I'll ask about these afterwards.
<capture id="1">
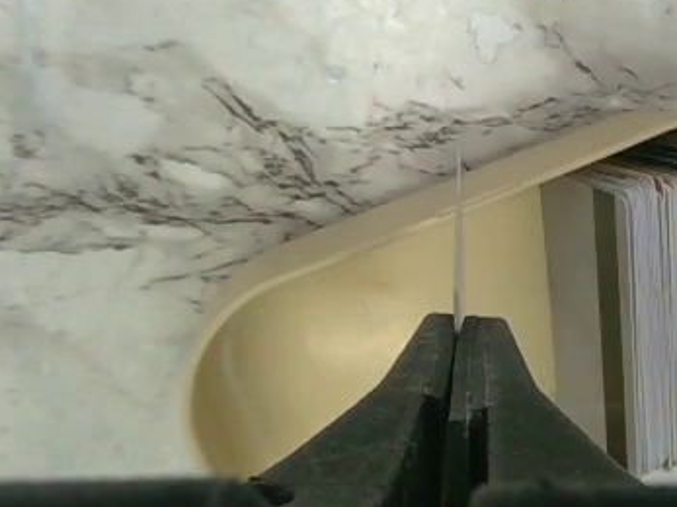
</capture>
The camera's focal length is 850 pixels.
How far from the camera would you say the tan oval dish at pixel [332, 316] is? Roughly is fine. Roughly 0.27 m.
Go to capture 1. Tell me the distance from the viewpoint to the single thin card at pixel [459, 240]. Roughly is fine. Roughly 0.25 m.
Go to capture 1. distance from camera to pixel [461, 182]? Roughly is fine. Roughly 0.26 m.
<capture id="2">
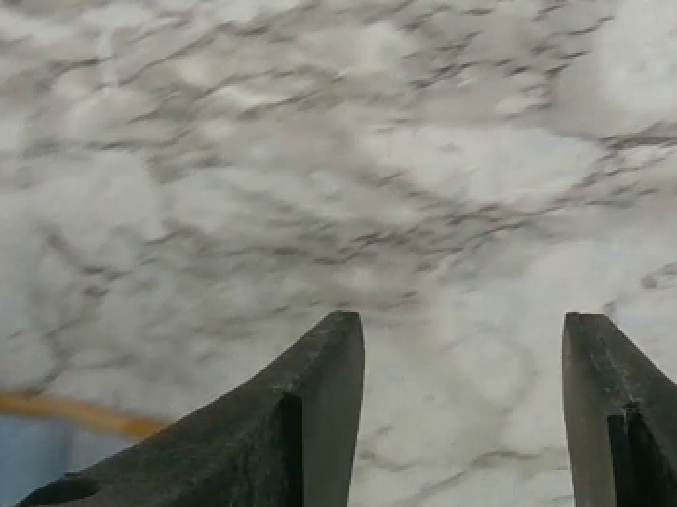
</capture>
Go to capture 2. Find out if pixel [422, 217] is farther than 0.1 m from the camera Yep.
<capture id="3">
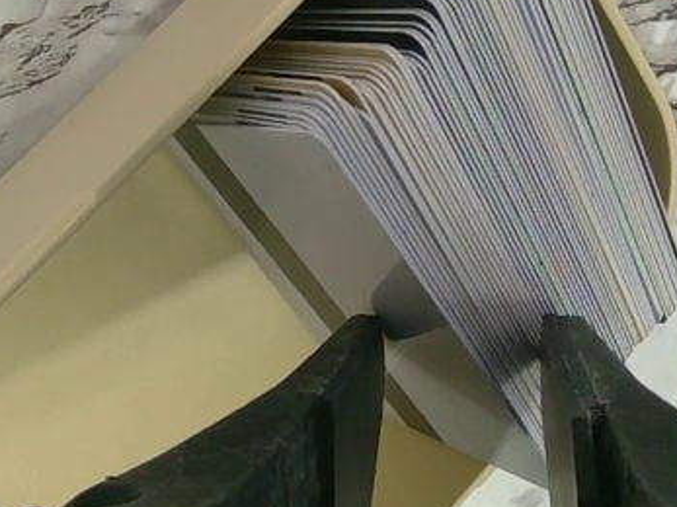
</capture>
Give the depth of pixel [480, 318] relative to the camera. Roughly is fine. Roughly 0.14 m.
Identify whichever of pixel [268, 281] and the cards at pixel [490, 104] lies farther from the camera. Pixel [268, 281].
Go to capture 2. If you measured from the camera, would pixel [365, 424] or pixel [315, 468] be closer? Pixel [315, 468].
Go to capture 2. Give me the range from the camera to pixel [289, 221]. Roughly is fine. Roughly 0.28 m.
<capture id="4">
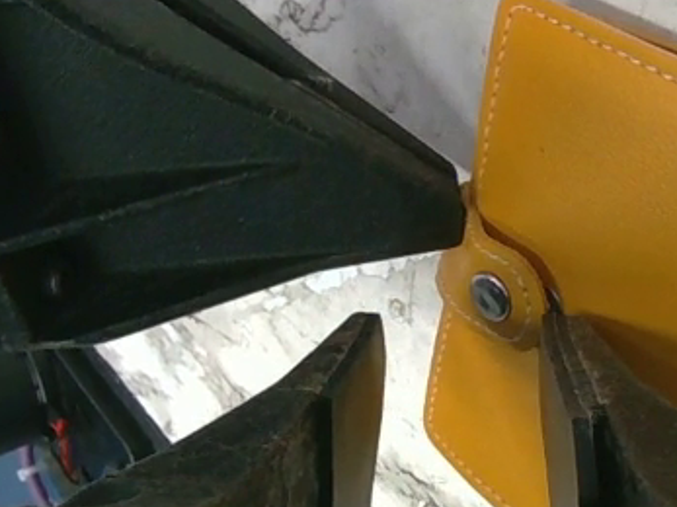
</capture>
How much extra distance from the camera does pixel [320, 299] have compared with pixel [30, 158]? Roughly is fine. Roughly 0.10 m.
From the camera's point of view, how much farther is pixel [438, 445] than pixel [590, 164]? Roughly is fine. Roughly 0.06 m.
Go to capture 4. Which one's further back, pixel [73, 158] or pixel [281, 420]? Pixel [73, 158].
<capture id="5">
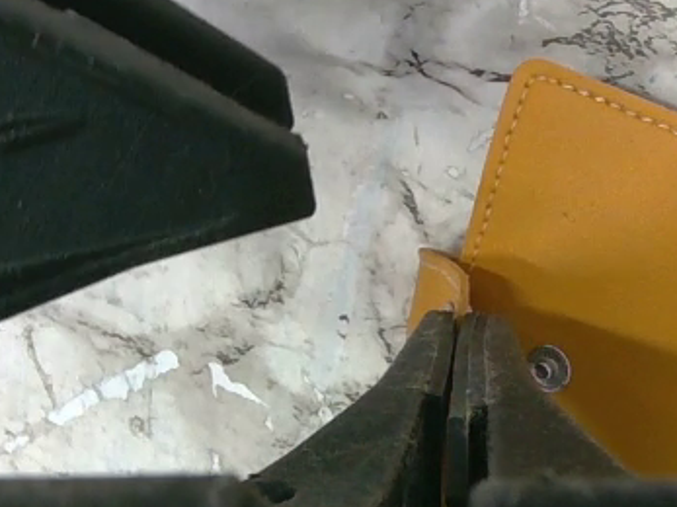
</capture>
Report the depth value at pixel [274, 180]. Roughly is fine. Roughly 0.13 m.
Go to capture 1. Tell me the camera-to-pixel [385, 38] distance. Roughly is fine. Roughly 0.25 m.
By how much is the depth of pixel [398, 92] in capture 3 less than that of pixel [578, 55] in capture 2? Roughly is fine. 0.13 m.
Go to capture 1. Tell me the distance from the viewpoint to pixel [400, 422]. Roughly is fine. Roughly 0.09 m.
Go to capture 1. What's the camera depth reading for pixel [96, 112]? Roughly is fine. Roughly 0.25 m.
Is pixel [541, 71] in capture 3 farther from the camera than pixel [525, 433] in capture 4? Nope.
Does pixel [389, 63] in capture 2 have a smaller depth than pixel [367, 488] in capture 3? Nope.
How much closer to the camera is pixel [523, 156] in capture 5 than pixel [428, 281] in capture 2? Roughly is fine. 0.12 m.
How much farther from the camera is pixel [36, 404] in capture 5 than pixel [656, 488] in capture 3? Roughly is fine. 0.21 m.
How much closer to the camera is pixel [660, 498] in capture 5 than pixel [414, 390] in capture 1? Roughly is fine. 0.07 m.
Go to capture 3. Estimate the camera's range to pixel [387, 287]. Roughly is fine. Roughly 0.14 m.
